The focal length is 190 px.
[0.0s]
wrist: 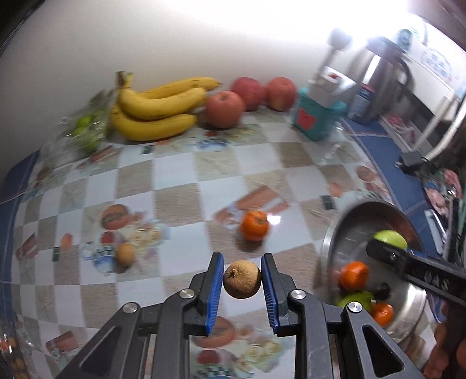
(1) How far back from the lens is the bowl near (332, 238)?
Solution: 0.206 m.
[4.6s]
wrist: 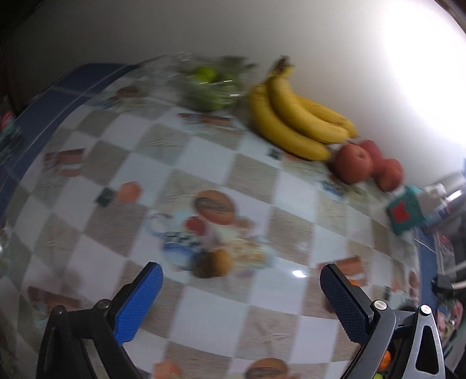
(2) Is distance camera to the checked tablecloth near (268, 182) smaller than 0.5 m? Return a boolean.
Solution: True
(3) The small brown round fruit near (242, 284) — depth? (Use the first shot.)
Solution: 0.101 m.
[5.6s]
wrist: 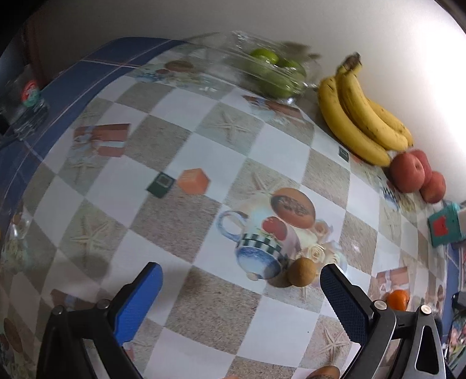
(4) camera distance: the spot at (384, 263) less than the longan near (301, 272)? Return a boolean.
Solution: False
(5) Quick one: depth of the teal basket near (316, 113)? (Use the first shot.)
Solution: 0.304 m.
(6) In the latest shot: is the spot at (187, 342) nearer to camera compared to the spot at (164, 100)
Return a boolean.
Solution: True
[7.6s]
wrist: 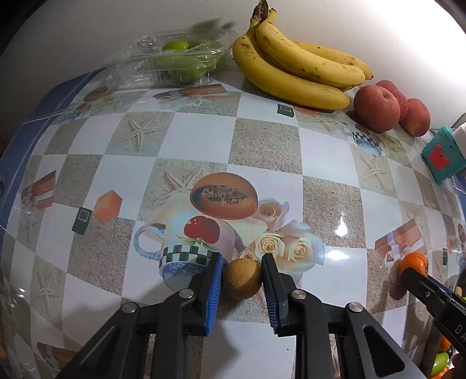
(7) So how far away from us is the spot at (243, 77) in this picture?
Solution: 0.247 m.
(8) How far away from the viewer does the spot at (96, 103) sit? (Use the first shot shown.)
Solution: 0.335 m.
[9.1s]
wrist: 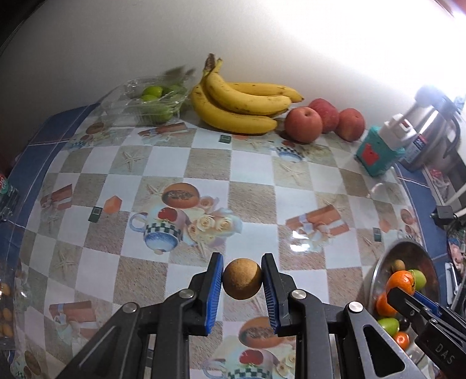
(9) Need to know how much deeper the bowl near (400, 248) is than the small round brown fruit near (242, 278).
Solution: 0.116 m.
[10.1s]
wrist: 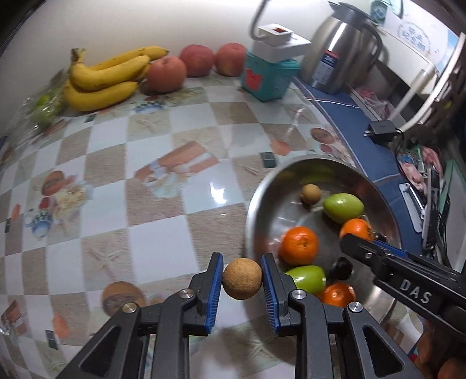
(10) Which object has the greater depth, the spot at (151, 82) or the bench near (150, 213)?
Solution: The spot at (151, 82).
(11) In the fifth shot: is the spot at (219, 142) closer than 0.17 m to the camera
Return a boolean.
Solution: False
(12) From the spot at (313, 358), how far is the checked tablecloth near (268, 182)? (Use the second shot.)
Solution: 0.243 m.
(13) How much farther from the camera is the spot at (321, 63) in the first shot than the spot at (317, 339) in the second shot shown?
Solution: 0.242 m.
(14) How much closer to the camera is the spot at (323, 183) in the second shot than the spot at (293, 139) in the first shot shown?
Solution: 0.056 m.
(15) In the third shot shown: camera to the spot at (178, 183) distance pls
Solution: 0.179 m.
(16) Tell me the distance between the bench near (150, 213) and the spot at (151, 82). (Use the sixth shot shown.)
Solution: 0.234 m.
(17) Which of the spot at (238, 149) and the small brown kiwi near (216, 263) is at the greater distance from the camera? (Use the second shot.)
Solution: The spot at (238, 149).
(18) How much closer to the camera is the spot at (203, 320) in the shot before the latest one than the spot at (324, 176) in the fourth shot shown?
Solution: 0.107 m.
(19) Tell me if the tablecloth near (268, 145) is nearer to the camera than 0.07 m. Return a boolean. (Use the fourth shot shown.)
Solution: False
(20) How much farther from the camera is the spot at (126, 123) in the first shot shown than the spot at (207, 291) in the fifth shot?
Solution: 0.223 m.
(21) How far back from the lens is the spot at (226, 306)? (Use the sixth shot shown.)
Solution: 0.158 m.
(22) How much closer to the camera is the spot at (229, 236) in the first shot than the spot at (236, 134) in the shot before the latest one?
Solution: 0.108 m.
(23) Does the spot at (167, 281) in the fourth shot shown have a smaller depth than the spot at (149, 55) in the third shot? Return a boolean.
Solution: True
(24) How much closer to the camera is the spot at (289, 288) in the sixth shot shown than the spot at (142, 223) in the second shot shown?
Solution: 0.112 m.
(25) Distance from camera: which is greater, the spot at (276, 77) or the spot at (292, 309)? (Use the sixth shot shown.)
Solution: The spot at (276, 77).
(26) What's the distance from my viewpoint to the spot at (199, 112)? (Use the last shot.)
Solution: 0.280 m.
